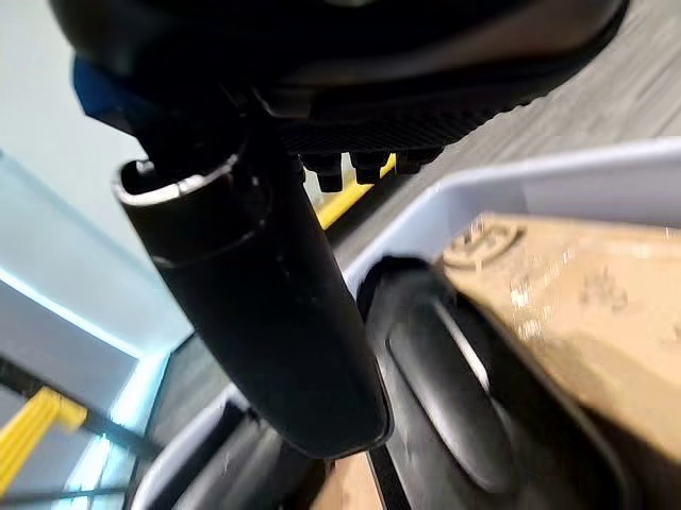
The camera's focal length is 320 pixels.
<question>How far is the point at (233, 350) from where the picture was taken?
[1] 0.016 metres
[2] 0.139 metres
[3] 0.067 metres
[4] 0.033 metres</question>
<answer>3</answer>
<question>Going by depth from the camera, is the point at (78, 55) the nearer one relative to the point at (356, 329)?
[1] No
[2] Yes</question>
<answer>2</answer>
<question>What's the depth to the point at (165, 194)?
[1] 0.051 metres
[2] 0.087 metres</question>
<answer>1</answer>
